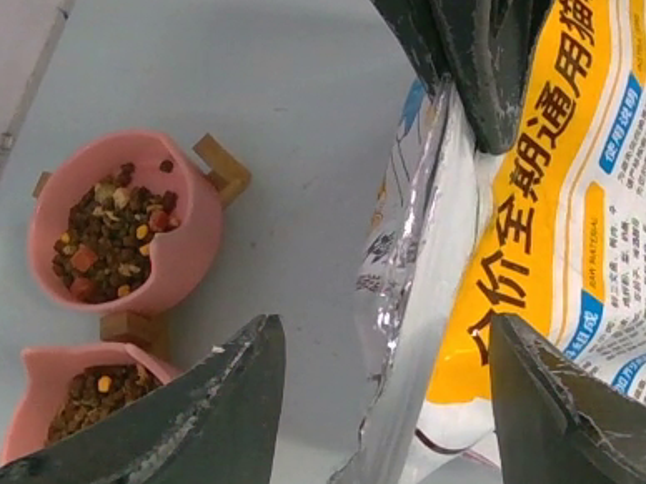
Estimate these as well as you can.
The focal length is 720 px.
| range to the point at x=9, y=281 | 57.5 centimetres |
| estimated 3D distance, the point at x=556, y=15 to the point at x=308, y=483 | 31.7 centimetres |
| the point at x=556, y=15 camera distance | 20.5 centimetres |
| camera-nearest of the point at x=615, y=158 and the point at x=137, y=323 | the point at x=615, y=158 |
